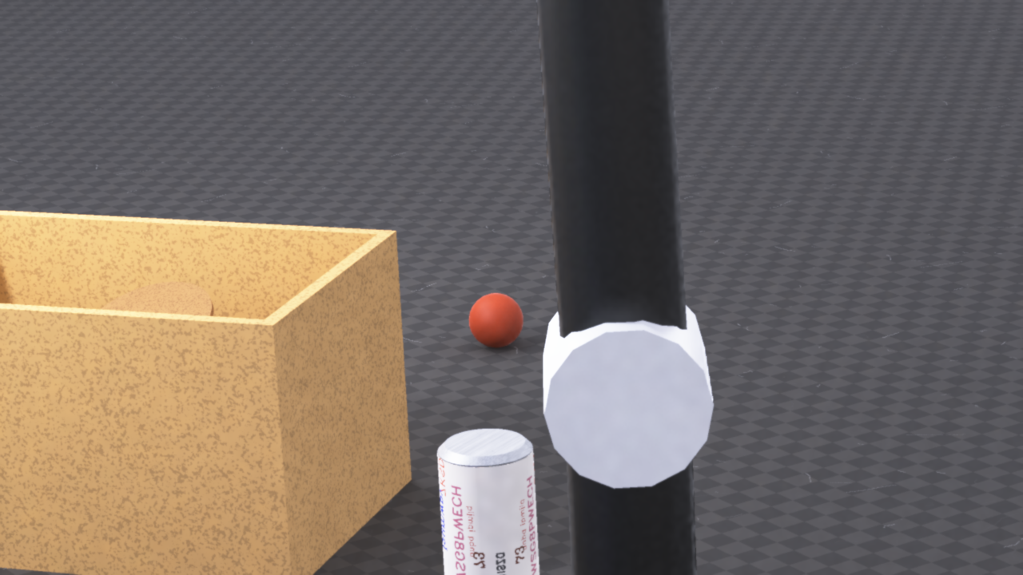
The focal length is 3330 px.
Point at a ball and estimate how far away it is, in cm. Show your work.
Pixel: (495, 320)
Endpoints: (469, 320), (523, 320)
Span in the image = 523 - 469 = 54 px
Physical span ≈ 3.9 cm
Distance = focal length · physical span / span in the image = 3330 · 3.9 / 54 = 240.5 cm
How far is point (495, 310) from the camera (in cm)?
241.9
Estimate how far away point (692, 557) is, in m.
1.760
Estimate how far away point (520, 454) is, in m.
1.833
